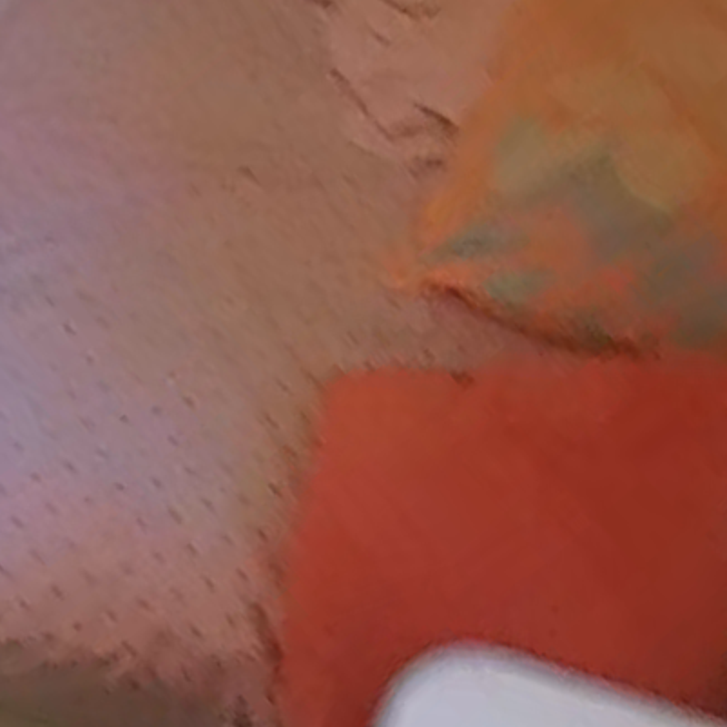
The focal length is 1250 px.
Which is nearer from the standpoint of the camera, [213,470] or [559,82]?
[213,470]

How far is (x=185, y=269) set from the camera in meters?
1.08

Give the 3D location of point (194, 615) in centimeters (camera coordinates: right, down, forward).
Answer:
(-12.5, 18.8, 93.3)

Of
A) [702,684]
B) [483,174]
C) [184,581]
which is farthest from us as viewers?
[483,174]

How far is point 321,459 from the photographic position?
38.34 inches

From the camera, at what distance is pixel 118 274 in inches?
41.80

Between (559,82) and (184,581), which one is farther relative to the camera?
(559,82)

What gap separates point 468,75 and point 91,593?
0.60 metres

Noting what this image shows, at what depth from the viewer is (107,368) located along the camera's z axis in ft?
3.30

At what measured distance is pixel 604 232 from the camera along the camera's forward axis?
3.440 ft

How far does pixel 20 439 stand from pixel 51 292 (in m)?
0.13

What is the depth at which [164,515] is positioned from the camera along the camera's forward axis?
960mm

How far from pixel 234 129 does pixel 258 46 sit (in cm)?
9.9

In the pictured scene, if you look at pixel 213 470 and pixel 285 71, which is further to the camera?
pixel 285 71

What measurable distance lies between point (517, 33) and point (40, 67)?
17.81 inches

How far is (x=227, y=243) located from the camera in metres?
1.10

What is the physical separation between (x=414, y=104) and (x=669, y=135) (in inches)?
9.53

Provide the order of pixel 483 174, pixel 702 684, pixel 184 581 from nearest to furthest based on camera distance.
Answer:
1. pixel 702 684
2. pixel 184 581
3. pixel 483 174

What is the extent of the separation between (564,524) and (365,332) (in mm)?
252

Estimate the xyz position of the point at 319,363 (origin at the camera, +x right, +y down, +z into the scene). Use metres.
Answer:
(-0.035, 0.000, 1.028)

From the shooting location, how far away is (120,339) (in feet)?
3.36

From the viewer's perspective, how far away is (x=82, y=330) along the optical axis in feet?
3.35

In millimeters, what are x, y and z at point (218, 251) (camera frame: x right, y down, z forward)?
(-125, -97, 1092)
